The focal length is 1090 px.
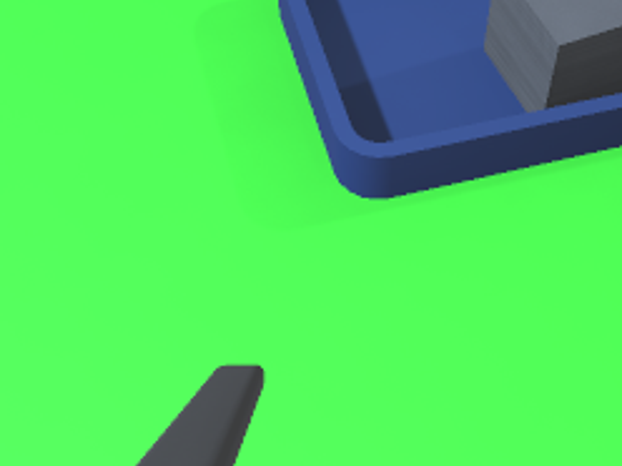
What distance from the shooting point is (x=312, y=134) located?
38.7 cm

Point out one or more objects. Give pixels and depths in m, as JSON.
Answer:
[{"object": "tray", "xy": [437, 63], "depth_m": 0.401}, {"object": "cube", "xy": [573, 23], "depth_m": 0.351}]

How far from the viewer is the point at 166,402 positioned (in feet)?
1.085

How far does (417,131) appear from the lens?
38.3 centimetres

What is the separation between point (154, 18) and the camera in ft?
1.378

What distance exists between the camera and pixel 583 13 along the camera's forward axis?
354mm

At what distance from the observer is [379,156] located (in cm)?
35.1

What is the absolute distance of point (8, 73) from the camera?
0.405m
